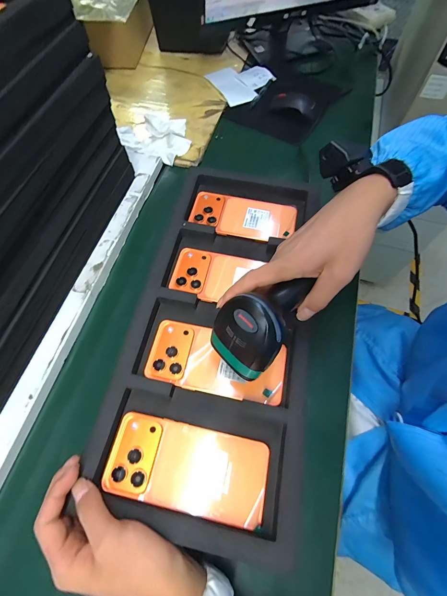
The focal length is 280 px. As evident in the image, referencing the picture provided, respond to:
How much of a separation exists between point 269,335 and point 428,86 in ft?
2.201

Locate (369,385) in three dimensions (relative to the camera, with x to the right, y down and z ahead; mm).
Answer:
(234, 140, 453)

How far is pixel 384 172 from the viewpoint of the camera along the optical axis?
27.8 cm

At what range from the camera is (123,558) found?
0.229 meters

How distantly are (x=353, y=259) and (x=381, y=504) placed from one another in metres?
0.357

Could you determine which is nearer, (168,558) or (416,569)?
(168,558)

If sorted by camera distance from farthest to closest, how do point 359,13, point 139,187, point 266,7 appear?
point 359,13
point 266,7
point 139,187

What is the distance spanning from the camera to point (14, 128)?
348 millimetres

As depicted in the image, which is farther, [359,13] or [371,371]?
[359,13]

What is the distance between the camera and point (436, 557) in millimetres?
260

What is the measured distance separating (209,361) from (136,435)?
0.360 feet

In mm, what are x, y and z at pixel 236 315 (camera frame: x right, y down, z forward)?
(12, 16, 257)

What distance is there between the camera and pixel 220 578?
0.850 feet

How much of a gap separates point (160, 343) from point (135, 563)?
19.9 centimetres

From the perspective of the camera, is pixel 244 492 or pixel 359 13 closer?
pixel 244 492

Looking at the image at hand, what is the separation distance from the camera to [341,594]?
33.07 inches

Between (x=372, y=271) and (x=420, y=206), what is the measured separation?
1014 mm

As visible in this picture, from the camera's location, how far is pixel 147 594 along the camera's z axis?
228 millimetres

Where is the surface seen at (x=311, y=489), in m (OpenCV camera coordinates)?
(0.108, 0.233, 0.344)

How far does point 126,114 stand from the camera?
24.62 inches

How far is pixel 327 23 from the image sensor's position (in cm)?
77.7

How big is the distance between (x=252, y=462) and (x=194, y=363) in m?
0.122

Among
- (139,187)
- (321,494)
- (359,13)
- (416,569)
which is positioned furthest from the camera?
(359,13)
